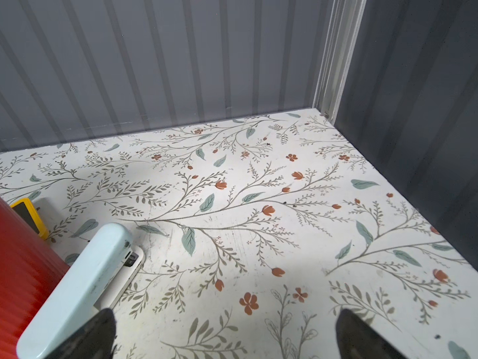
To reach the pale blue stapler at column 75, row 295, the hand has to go left.
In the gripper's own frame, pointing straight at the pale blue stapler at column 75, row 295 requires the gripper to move down.
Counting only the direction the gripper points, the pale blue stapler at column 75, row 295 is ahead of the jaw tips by 2.3 in.
